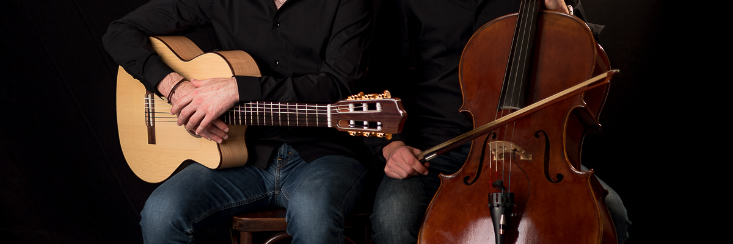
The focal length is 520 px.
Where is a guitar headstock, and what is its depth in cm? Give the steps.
Pixel: (369, 115)
Edge pixels: (330, 114), (407, 116)
Size in pixels = √((407 - 330)² + (116 - 114)²) = 77 px
Physical size ≈ 20.9 cm
Depth = focal length × physical size / size in pixels = 520 × 20.9 / 77 = 141.1 cm
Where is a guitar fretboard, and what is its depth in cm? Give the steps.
Pixel: (279, 113)
Edge pixels: (223, 115), (329, 115)
Size in pixels = 329 - 223 = 106 px
Physical size ≈ 31.7 cm
Depth = focal length × physical size / size in pixels = 520 × 31.7 / 106 = 155.5 cm
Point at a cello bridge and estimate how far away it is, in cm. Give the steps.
Pixel: (507, 148)
Edge pixels: (488, 146), (531, 155)
Size in pixels = √((531 - 488)² + (155 - 146)²) = 44 px
Physical size ≈ 10.5 cm
Depth = focal length × physical size / size in pixels = 520 × 10.5 / 44 = 124.1 cm
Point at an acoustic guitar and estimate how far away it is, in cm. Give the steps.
Pixel: (180, 144)
Edge pixels: (118, 116), (404, 111)
Size in pixels = √((404 - 118)² + (116 - 111)²) = 286 px
Physical size ≈ 92.8 cm
Depth = focal length × physical size / size in pixels = 520 × 92.8 / 286 = 168.7 cm
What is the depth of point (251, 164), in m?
1.752
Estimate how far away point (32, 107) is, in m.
2.287
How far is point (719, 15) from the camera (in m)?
2.085
